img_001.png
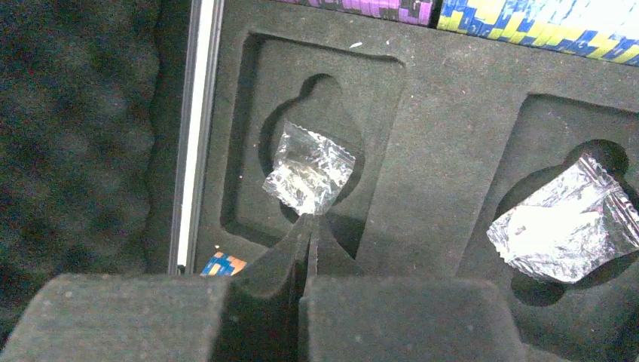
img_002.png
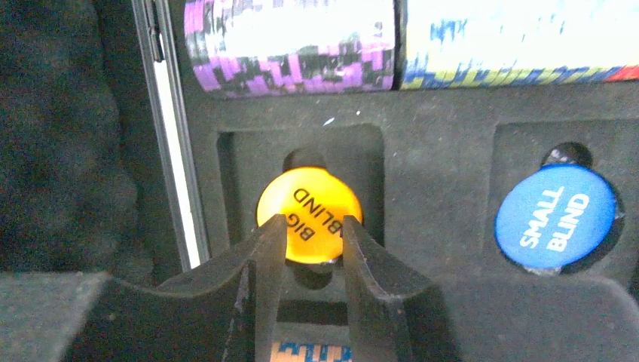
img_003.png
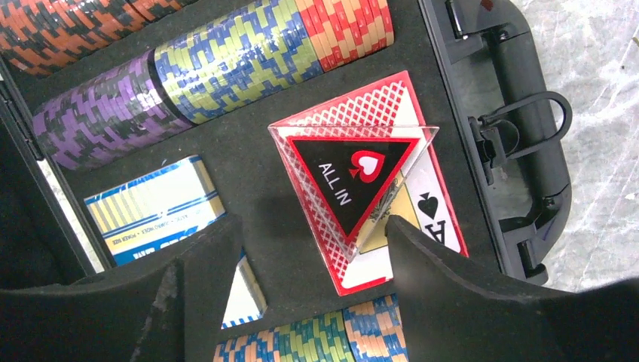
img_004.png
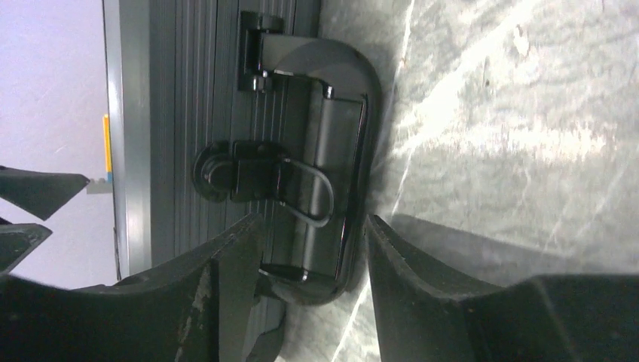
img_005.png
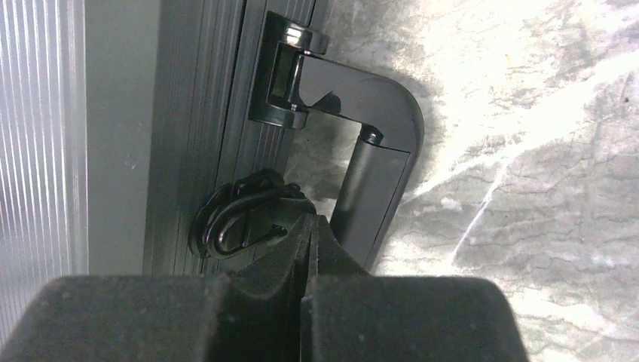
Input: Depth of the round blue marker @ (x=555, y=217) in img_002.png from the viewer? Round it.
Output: about 14cm
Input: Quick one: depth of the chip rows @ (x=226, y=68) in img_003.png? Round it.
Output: about 14cm
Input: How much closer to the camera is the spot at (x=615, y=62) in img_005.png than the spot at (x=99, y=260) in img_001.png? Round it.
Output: 4cm
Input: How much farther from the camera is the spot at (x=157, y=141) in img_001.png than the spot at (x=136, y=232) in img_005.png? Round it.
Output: 5cm
